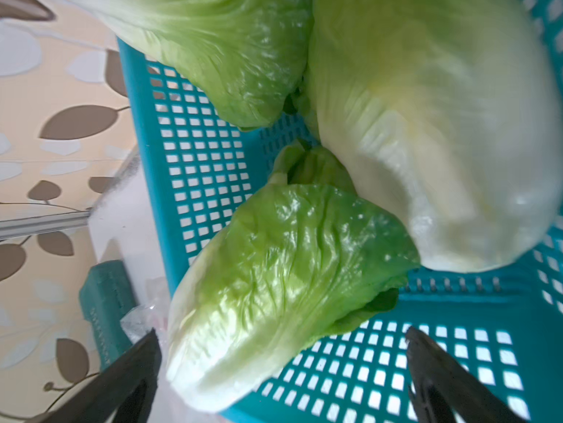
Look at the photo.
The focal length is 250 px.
the chinese cabbages near (x=284, y=274)/pixel (x=23, y=254) farther from lens:
Pixel (x=23, y=254).
pixel (x=99, y=367)/pixel (x=14, y=74) farther from lens:
Pixel (x=99, y=367).
pixel (x=163, y=223)/pixel (x=273, y=314) farther from lens:
Pixel (x=163, y=223).
pixel (x=382, y=321)/pixel (x=300, y=66) farther from lens:
Pixel (x=382, y=321).
